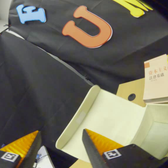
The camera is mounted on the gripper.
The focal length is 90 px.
What is the direct line distance between the wooden table located at (x=128, y=89) and the spot at (x=135, y=77)? (Unit: inches) Leave out the unit. 5.7
What is the direct line distance between the spot at (x=54, y=160) and the spot at (x=16, y=56)? (Unit: inches) Leave out the unit. 49.1
What is the direct line distance between the spot at (x=9, y=59) and the spot at (x=123, y=76)? (Unit: inches) Leave out the unit. 40.4
What is the direct line distance between the spot at (x=120, y=74) and the spot at (x=128, y=88)? (Unit: inches) Leave out the unit. 5.7
Say the depth of the spot at (x=16, y=56). (Unit: inches) Leave out the unit. 26.9
What's the depth to the wooden table located at (x=128, y=89)? (Unit: inches) Leave out the unit. 24.8
